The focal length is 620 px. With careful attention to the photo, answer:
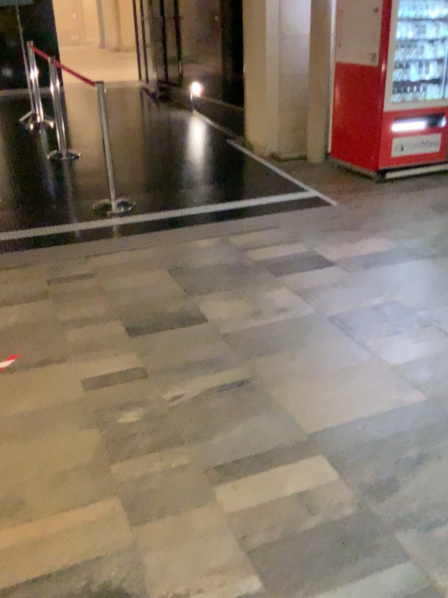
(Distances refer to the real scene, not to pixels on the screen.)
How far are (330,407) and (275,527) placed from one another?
72cm

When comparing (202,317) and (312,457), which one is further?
(202,317)

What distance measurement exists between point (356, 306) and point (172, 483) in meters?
1.70

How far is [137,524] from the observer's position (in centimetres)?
204

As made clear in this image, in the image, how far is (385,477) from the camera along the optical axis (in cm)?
220

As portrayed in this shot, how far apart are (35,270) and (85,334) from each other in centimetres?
107

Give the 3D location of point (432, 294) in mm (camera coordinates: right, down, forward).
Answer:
(1226, -28, 3605)

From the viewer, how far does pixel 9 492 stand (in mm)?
2205

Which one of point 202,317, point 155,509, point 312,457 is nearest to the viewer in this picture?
point 155,509

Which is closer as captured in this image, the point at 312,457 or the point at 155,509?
the point at 155,509

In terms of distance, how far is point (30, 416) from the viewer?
8.61 feet

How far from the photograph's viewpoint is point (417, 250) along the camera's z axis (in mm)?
4310

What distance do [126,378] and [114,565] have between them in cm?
109

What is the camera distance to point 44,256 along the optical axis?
440 centimetres

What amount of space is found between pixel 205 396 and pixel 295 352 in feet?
1.86

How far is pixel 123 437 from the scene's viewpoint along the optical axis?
248 centimetres

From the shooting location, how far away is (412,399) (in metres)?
2.65

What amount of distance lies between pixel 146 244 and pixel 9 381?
190 cm

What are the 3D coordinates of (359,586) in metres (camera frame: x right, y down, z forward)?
(0.39, 0.83, 1.78)

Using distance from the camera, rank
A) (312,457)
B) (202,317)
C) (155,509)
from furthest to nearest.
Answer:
(202,317)
(312,457)
(155,509)

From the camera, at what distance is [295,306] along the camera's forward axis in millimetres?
3526

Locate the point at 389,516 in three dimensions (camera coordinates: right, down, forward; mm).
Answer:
(547, 719, 2040)
